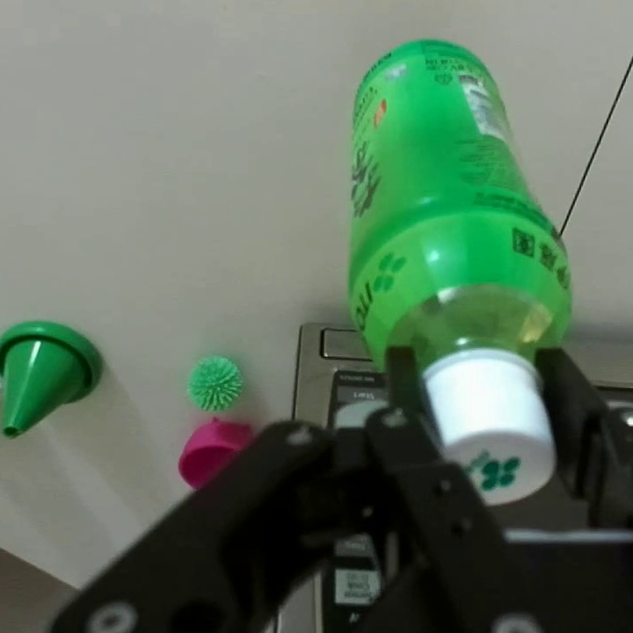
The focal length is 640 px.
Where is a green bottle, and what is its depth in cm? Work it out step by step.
Location: (460, 275)
Endpoints: (349, 271), (569, 271)
Size in pixels = 569 − 349 = 220 px
True size ≈ 6.3 cm
Distance = focal length × true size / size in pixels = 640 × 6.3 / 220 = 18.3 cm
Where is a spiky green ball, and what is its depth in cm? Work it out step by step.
Location: (214, 379)
Endpoints: (199, 407), (230, 360)
Size in pixels = √((230 − 199)² + (407 − 360)²) = 56 px
True size ≈ 3.8 cm
Distance = focal length × true size / size in pixels = 640 × 3.8 / 56 = 43.4 cm
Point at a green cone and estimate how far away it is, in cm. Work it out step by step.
Location: (49, 363)
Endpoints: (12, 328), (58, 406)
Size in pixels = √((58 − 12)² + (406 − 328)²) = 91 px
True size ≈ 6.0 cm
Distance = focal length × true size / size in pixels = 640 × 6.0 / 91 = 42.2 cm
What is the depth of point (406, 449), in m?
0.116
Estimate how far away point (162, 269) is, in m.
0.409
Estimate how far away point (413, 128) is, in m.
0.222
